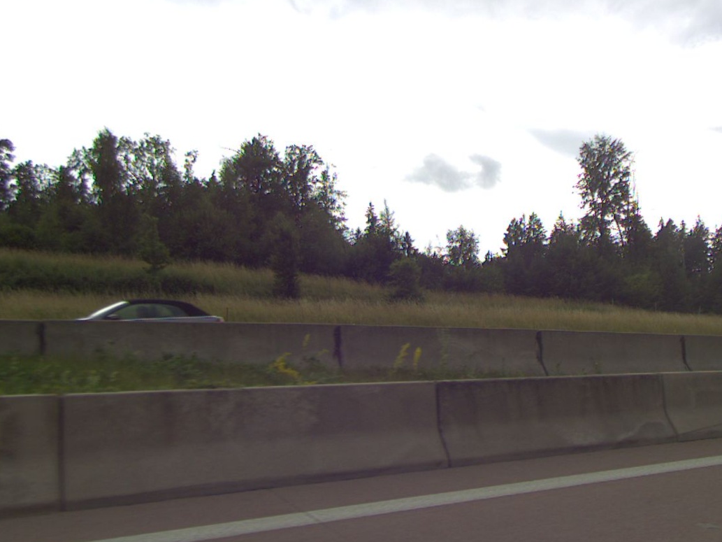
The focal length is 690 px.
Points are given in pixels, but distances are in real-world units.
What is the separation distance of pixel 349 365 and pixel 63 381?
358 centimetres

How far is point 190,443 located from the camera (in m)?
5.71

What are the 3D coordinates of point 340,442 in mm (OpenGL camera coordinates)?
(-195, -1527, -6316)

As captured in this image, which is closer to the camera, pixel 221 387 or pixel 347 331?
pixel 221 387

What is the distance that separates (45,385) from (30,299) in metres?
26.1

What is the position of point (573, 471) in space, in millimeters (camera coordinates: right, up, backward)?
(2012, -1820, -6341)

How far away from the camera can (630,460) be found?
6883 millimetres

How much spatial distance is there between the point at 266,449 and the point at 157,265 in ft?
105

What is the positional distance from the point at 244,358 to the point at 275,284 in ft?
103

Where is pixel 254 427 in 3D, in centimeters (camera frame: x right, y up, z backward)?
(-93, -132, -598)

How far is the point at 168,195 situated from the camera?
53830 mm

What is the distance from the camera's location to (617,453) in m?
7.21

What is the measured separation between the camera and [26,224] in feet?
172

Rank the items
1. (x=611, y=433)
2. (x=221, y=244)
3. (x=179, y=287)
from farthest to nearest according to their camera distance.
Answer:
1. (x=221, y=244)
2. (x=179, y=287)
3. (x=611, y=433)

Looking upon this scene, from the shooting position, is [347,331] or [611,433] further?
[347,331]

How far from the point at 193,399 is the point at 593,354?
24.6 feet

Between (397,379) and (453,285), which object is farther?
(453,285)

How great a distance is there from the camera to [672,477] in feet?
20.3

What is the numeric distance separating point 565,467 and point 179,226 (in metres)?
47.4

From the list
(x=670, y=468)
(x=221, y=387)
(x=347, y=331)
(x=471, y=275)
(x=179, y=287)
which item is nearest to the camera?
(x=221, y=387)

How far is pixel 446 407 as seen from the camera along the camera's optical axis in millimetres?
6983

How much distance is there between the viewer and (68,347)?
7439 millimetres

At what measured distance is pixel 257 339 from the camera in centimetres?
846
